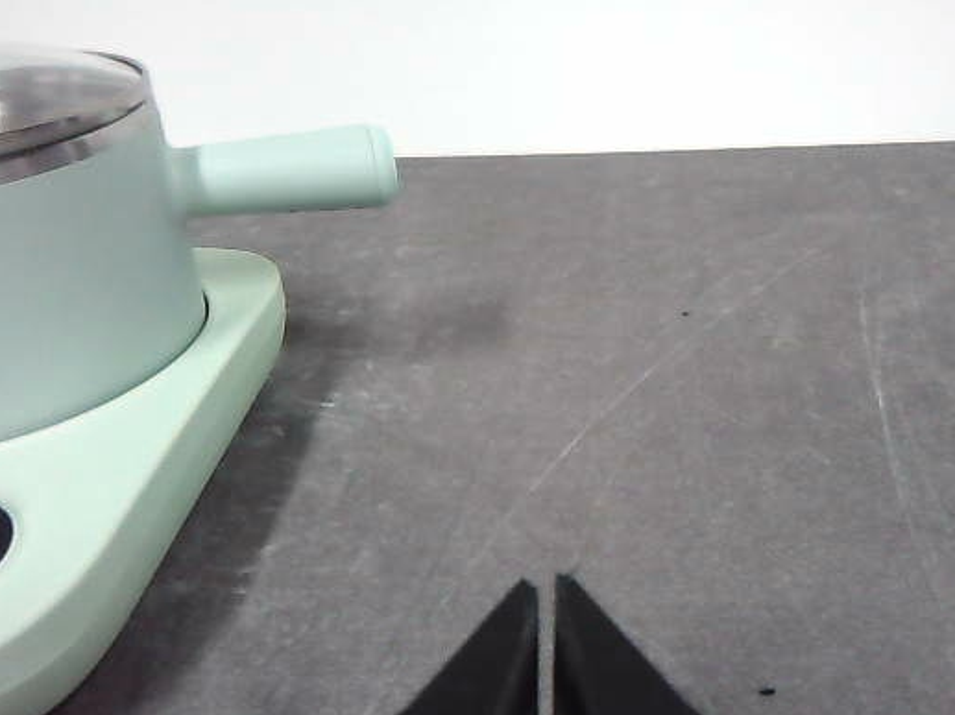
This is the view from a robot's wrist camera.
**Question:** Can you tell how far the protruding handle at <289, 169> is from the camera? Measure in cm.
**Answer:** Approx. 31.6 cm.

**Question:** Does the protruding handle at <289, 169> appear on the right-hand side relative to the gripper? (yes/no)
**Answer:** No.

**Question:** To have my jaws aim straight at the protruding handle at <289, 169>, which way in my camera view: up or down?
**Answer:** Up.

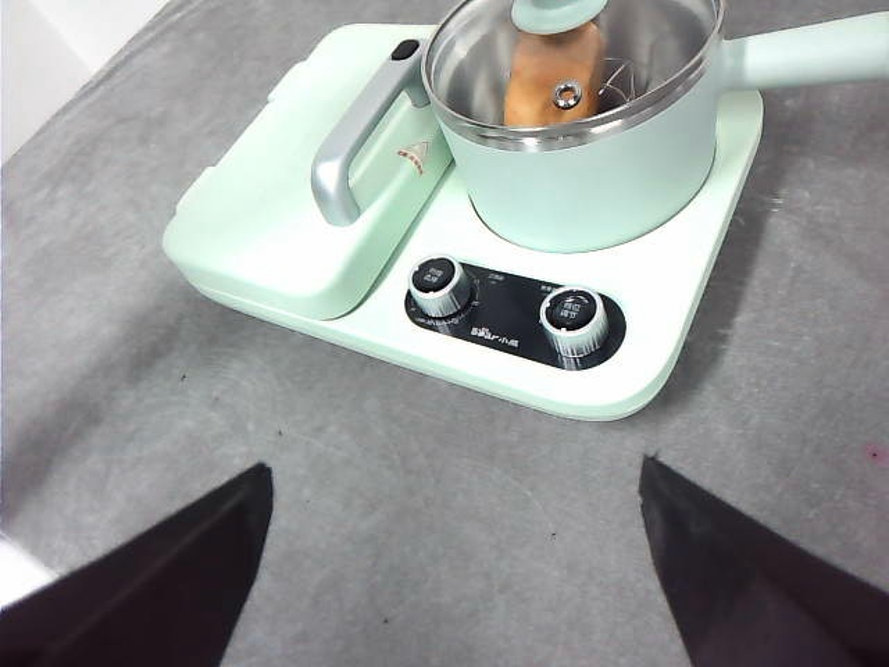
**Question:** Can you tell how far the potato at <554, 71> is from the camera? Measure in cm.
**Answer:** Approx. 32.8 cm.

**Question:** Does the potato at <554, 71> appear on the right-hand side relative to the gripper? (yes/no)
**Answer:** Yes.

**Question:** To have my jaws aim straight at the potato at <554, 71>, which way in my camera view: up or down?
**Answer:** Up.

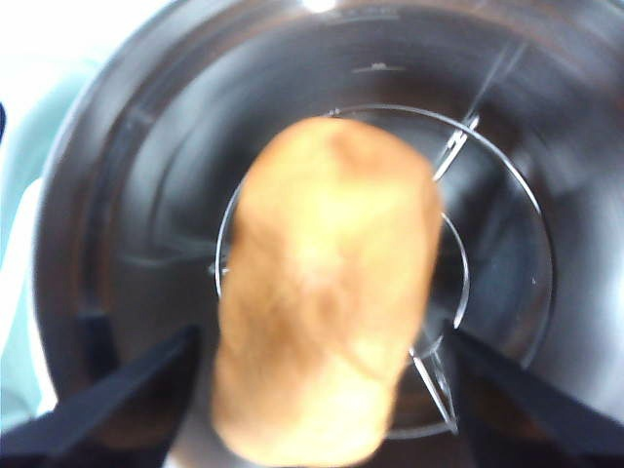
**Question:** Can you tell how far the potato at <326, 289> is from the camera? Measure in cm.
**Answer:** Approx. 9.6 cm.

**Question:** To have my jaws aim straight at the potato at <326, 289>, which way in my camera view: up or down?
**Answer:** Up.

